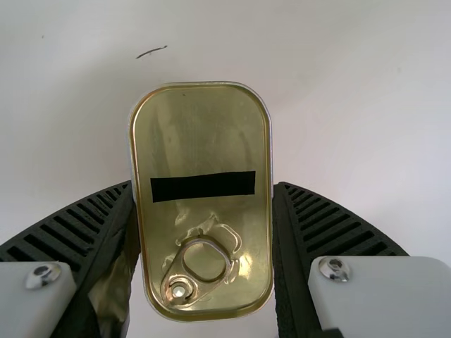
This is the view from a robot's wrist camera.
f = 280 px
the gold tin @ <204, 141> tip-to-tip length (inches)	4.0
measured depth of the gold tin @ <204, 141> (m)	0.113
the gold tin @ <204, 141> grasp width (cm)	5.6
